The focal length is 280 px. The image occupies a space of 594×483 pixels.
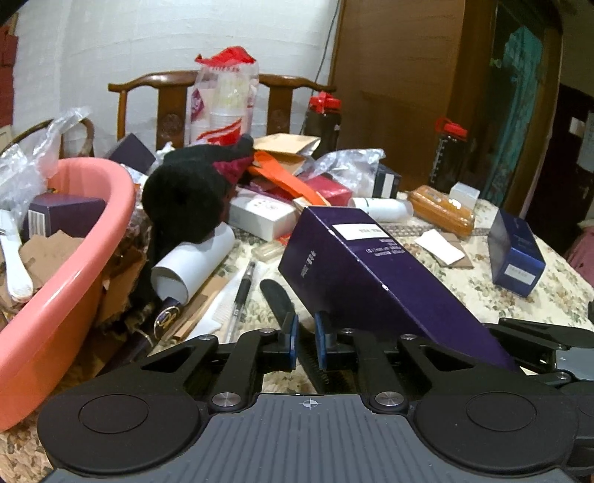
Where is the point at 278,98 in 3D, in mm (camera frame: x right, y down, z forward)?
(-133, -668, 1078)

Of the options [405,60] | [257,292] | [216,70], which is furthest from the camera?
[405,60]

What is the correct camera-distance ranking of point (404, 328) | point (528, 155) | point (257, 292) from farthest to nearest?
point (528, 155) → point (257, 292) → point (404, 328)

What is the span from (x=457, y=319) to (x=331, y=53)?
1546 millimetres

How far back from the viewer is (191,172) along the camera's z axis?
0.734 ft

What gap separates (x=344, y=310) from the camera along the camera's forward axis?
155 mm

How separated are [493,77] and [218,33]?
117.1 centimetres

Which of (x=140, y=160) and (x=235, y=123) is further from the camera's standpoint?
(x=235, y=123)

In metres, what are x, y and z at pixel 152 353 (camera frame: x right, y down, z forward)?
(-0.121, 0.078, 0.179)

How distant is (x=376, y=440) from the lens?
45 mm

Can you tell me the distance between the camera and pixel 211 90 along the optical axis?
1.296 feet

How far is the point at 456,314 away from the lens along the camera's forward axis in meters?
0.140

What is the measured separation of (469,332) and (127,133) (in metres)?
1.447

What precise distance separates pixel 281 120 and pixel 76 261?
3.921 feet

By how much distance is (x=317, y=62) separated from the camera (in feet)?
4.000

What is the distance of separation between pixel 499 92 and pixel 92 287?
122.6 centimetres

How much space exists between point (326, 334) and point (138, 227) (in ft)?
0.682

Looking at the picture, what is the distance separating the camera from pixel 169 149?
1.217ft

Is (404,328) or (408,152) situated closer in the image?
(404,328)

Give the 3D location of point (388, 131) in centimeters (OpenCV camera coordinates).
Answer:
(31.9, -48.4, 101.2)

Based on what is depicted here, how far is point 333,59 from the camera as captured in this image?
1236 mm

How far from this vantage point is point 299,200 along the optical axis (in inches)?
13.19

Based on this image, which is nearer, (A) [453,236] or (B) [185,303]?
(B) [185,303]
